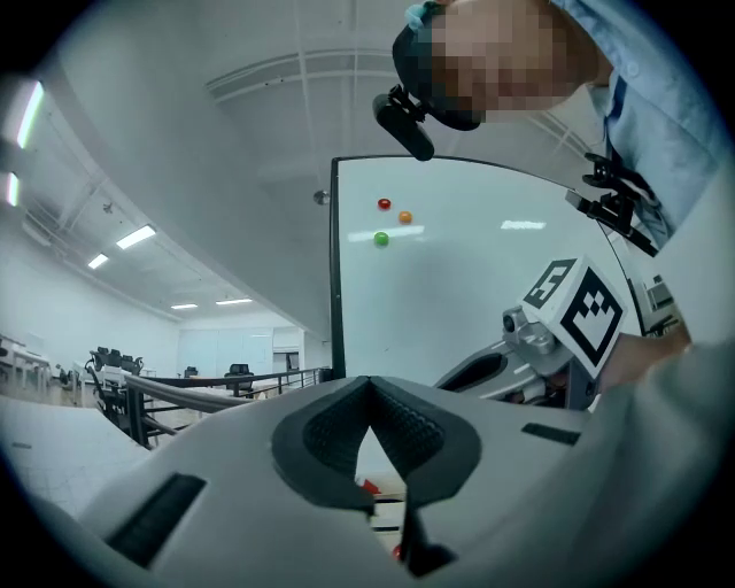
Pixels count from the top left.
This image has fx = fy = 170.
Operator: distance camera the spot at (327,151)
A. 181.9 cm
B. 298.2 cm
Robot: A
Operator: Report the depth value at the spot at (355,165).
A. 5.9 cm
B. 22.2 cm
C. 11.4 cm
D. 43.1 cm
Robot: D
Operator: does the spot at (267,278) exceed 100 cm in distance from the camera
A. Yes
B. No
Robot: A
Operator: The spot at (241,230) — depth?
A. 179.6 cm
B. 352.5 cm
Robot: A
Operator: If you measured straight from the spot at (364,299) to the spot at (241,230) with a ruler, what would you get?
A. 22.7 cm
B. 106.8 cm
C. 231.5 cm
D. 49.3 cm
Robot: C
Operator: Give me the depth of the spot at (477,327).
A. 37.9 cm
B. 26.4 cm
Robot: B
